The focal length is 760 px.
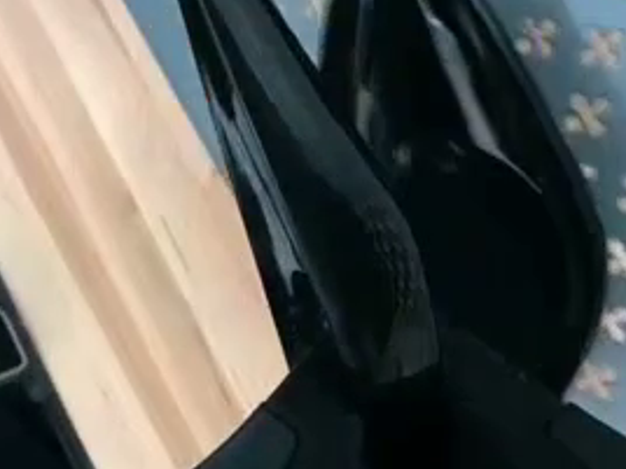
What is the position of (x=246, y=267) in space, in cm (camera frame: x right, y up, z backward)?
(-3.2, -1.6, -37.6)

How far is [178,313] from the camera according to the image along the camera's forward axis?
40.9 centimetres

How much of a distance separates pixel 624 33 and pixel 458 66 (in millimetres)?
28

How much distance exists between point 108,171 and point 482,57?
336 millimetres

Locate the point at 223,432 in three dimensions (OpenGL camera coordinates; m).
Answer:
(-0.047, -0.106, -0.406)

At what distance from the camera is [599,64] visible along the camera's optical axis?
0.121m

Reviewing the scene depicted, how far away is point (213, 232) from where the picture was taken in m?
0.384

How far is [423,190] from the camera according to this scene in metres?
0.119

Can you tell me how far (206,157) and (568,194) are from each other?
27.9 cm

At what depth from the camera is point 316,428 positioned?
7.0 cm

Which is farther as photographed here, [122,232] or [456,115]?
[122,232]

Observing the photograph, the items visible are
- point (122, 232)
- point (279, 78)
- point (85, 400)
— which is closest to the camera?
point (279, 78)

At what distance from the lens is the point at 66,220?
447 millimetres

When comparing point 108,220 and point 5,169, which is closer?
point 108,220

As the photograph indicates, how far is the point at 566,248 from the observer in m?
0.115

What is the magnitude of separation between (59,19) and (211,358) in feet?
0.670

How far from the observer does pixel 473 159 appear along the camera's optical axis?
0.117 m

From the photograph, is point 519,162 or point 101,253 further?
point 101,253

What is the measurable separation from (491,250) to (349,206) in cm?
3.1

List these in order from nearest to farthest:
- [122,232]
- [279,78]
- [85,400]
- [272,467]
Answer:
1. [272,467]
2. [279,78]
3. [122,232]
4. [85,400]

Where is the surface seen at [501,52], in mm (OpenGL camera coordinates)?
(29, 28, -114)

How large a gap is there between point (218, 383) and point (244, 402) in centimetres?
1.8

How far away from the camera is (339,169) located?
0.321ft
